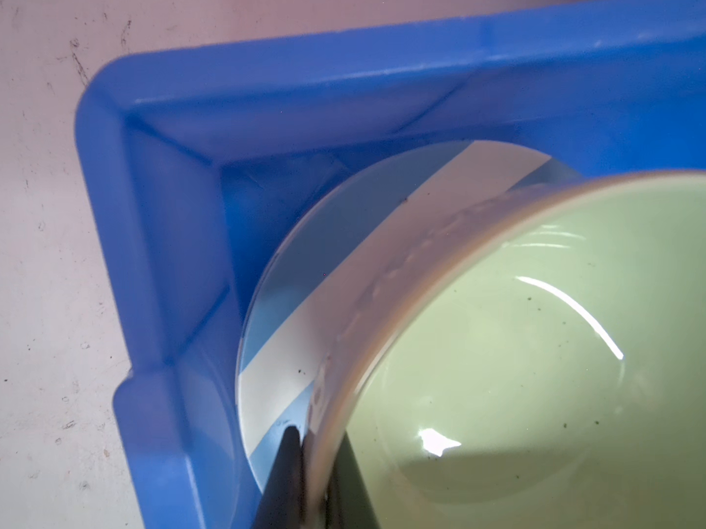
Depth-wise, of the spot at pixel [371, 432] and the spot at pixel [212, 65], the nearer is the spot at pixel [212, 65].
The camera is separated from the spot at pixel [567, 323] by 0.137m.
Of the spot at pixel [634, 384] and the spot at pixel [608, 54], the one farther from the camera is the spot at pixel [634, 384].
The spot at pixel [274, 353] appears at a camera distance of 0.138m.
